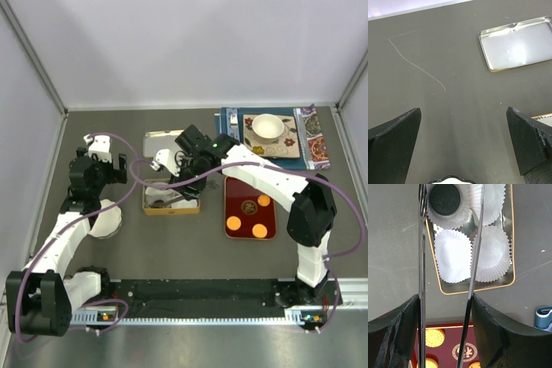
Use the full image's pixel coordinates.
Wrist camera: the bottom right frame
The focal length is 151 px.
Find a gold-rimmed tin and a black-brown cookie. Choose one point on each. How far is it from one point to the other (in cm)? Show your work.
Gold-rimmed tin: pixel (511, 241), depth ≈ 21.3 cm
Black-brown cookie: pixel (445, 199), depth ≈ 22.0 cm
Gap in the image plane ≈ 11.5 cm
Depth gap = 22.0 - 21.3 = 0.7 cm
Total distance = sqrt(gap in the image plane^2 + depth gap^2) = sqrt(11.5^2 + 0.7^2) = 11.5 cm
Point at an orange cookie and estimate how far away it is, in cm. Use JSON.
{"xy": [435, 337], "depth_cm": 30.8}
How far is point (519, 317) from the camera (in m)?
0.305
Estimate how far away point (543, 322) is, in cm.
28.3
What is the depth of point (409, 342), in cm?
10.1
